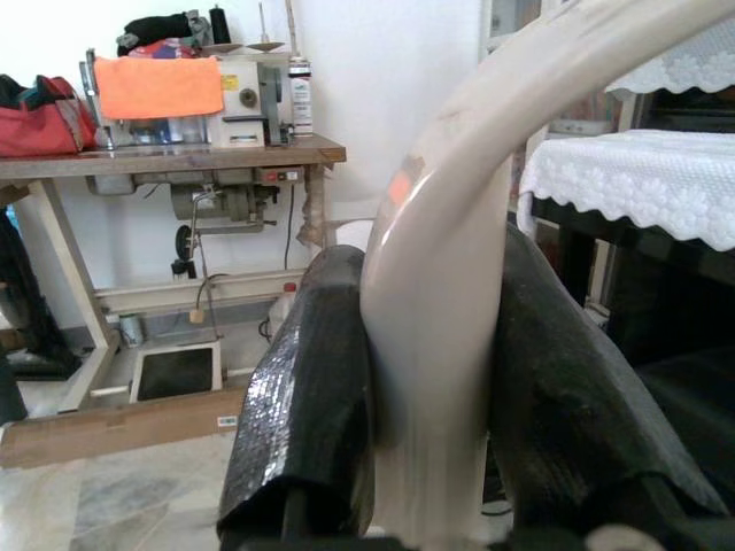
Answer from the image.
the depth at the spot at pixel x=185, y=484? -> Estimated at 103cm.
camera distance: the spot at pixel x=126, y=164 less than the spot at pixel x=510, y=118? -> No.
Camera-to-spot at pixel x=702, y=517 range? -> Looks like 8cm.
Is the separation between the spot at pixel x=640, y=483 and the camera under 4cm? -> No.
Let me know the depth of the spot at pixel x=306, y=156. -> That's 113cm.
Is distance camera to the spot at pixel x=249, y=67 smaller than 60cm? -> No.
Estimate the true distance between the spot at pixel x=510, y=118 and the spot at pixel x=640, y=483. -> Close to 7cm.
